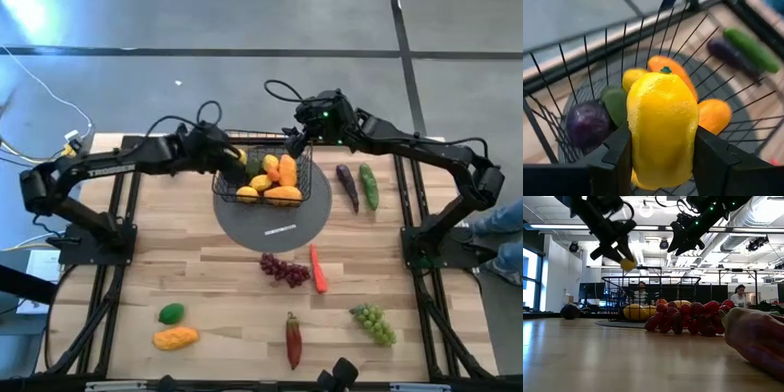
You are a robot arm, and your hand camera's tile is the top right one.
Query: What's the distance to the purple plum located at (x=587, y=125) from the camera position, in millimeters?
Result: Around 222 millimeters.
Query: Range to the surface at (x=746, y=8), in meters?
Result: About 0.548 meters.
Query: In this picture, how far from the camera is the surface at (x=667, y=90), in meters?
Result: The depth is 0.087 meters.
